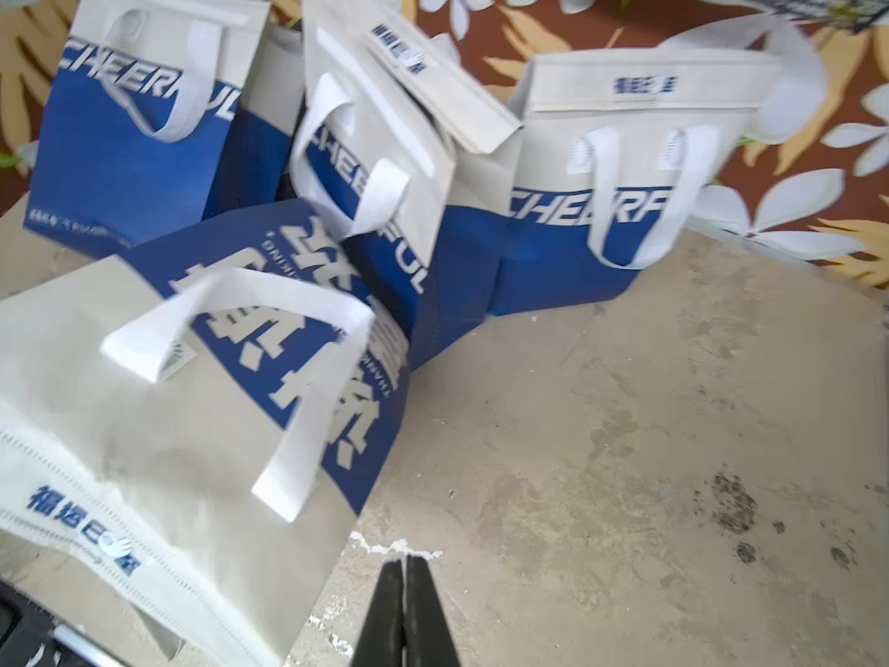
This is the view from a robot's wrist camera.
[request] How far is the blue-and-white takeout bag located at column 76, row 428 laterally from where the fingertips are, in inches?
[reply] Approximately 5.1 in to the left.
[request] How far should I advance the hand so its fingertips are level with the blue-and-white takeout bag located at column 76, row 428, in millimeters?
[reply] 67 mm in the pointing direction.
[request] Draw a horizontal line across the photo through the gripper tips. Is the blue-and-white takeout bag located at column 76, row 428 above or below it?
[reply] The blue-and-white takeout bag located at column 76, row 428 appears above the gripper tips in the photo.
